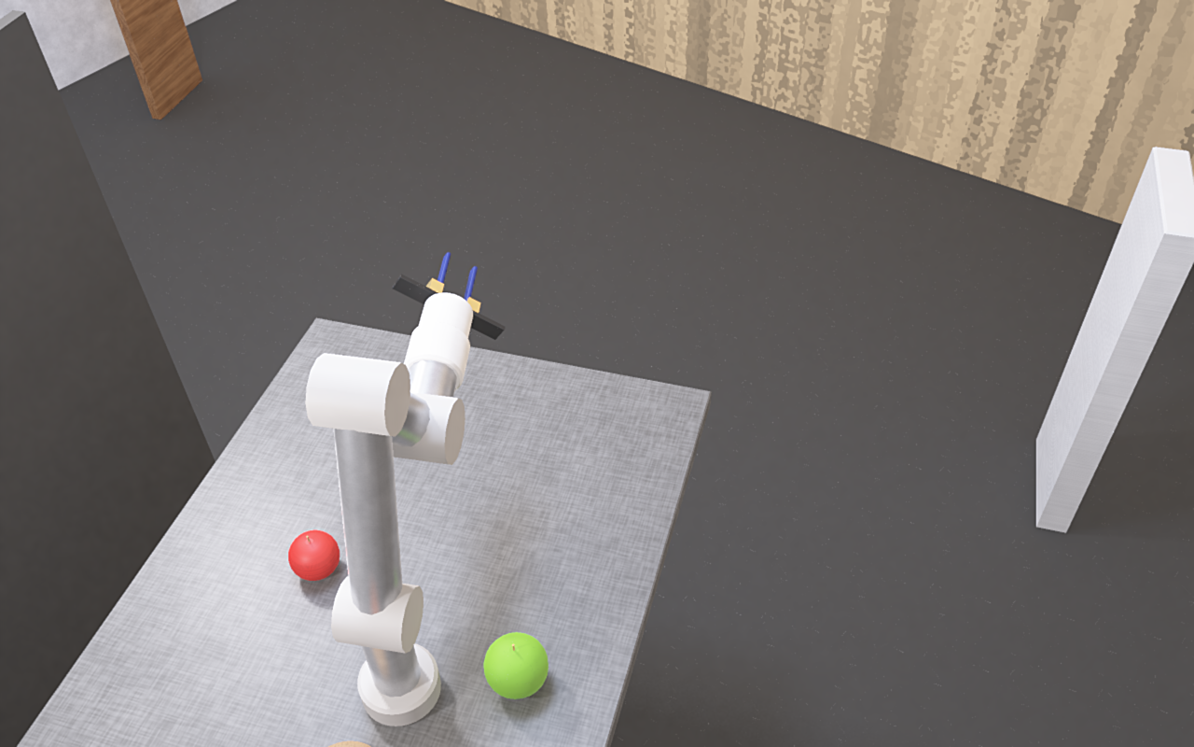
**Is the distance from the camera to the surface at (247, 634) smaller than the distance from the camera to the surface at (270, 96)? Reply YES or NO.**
YES

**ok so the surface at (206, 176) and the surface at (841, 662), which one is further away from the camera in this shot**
The surface at (206, 176)

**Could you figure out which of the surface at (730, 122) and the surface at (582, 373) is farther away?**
The surface at (730, 122)

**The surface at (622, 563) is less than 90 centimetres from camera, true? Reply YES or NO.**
NO

